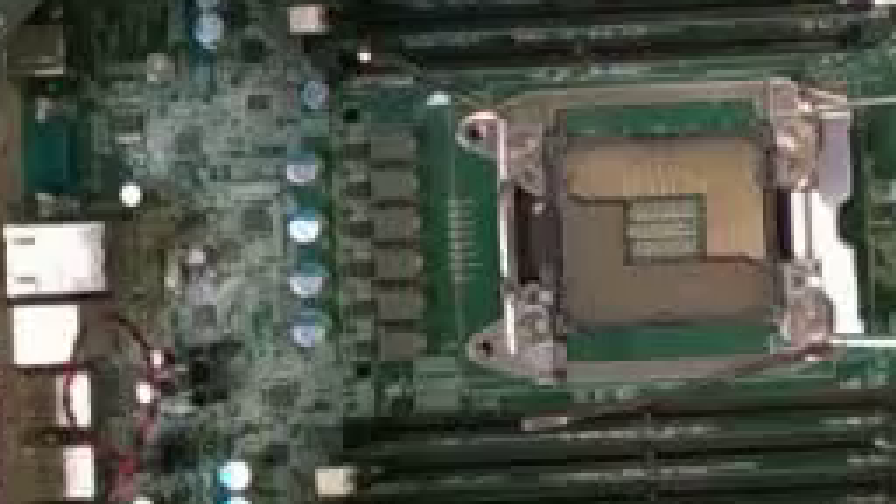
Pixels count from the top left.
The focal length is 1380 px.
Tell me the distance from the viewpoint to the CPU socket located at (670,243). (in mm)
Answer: 356 millimetres
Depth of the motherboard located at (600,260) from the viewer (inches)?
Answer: 14.0 inches
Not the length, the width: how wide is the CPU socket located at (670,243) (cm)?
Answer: 8.6 centimetres
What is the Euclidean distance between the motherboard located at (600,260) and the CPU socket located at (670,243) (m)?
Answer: 0.019 metres
